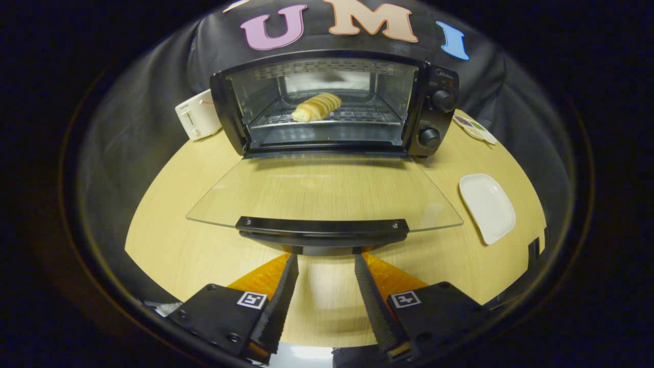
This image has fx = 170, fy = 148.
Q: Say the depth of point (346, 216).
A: 20.1 centimetres
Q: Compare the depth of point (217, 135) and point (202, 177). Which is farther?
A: point (217, 135)
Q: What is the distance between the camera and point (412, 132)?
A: 21.1 centimetres
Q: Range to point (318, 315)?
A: 11.9 centimetres
